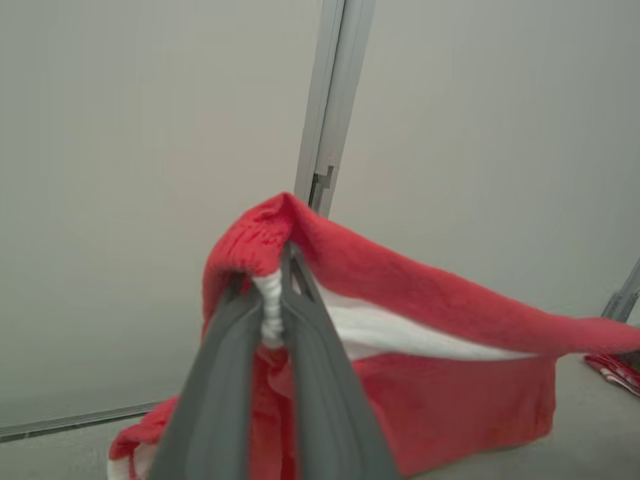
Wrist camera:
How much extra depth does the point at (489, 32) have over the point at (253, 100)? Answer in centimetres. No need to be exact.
8
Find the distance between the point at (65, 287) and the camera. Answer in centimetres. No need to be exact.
34
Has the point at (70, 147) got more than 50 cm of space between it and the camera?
No
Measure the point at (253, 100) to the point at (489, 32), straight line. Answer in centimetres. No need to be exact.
31
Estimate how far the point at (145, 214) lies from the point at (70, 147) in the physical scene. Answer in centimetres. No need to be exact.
10
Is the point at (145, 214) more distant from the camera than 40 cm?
No
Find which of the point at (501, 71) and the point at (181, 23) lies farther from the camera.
point at (501, 71)
